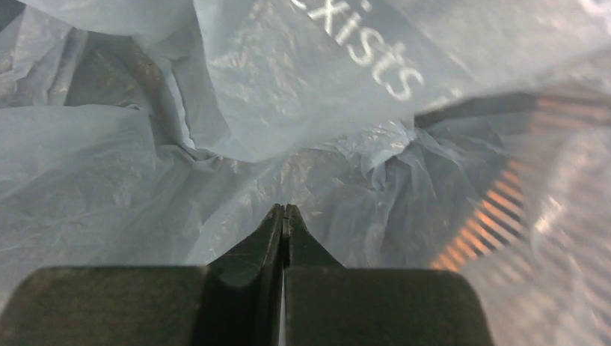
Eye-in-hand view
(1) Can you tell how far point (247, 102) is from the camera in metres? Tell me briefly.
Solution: Point (247, 102) is at a depth of 0.108 m.
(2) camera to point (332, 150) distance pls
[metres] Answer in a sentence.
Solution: The estimated depth of point (332, 150) from the camera is 0.174 m.
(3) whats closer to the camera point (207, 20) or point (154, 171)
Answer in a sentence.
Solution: Looking at point (207, 20) and point (154, 171), the camera sits closer to point (207, 20).
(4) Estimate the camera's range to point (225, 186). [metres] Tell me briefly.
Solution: The image puts point (225, 186) at a depth of 0.177 m.
